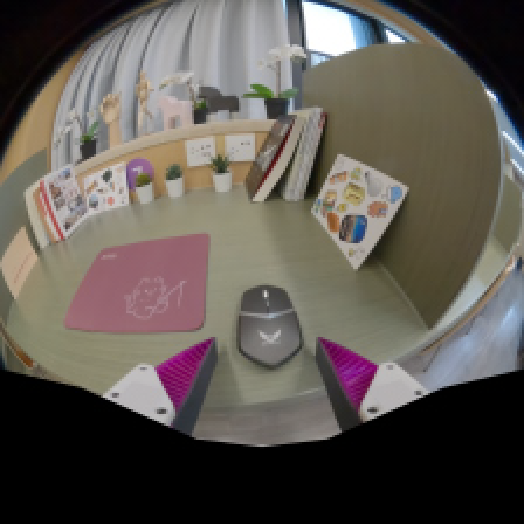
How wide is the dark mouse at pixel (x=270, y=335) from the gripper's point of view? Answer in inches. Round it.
2 in
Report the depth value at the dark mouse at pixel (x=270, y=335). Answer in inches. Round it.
7 in
